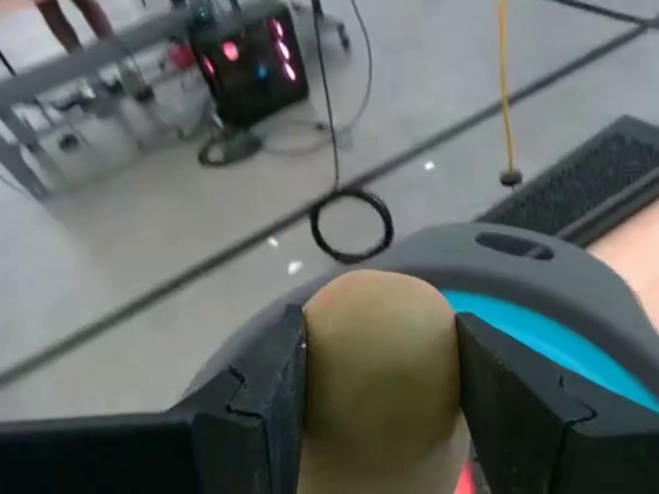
Out of the point at x=304, y=131 and the tan oval fruit at x=379, y=309, which is closer in?
=> the tan oval fruit at x=379, y=309
Which of the point at x=474, y=426 and the point at x=109, y=258 is at the front, depth-wise?
=> the point at x=474, y=426
Could you tell me how far apart the tan oval fruit at x=379, y=309 and the point at x=109, y=258 really are? No need to be exact.
=> 199 cm
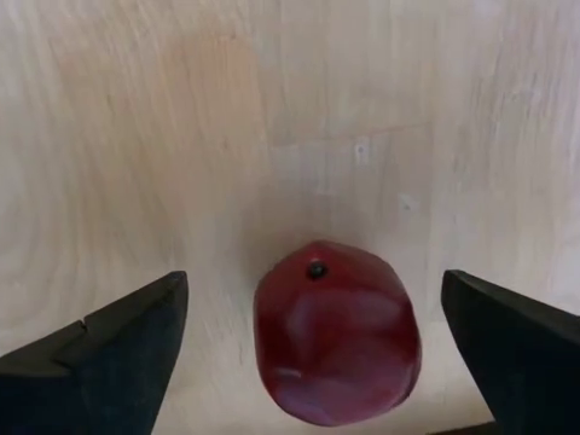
Out of the point at x=433, y=301 and the point at x=172, y=80, which is closer in?
=> the point at x=172, y=80
Which of the dark red fruit at x=337, y=332 and the point at x=21, y=329 is at the front, depth-wise?
=> the dark red fruit at x=337, y=332
Could you tell me how far apart the dark red fruit at x=337, y=332 and the point at x=172, y=80 really are? No need to be exact.
=> 8 cm
